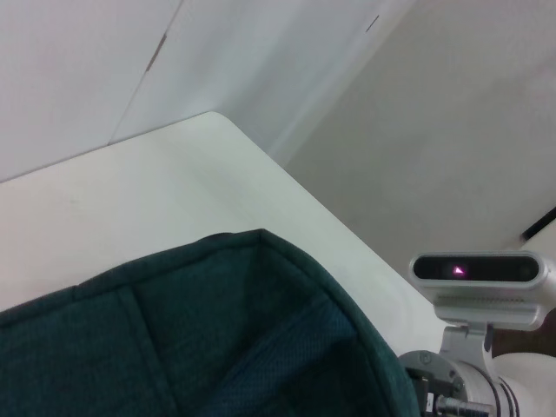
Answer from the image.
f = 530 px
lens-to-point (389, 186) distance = 1.79 metres.
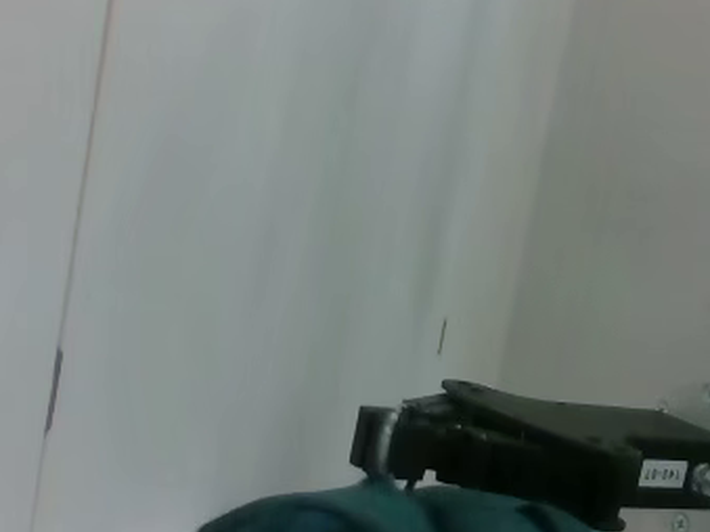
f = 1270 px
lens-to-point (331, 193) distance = 1.03 metres.
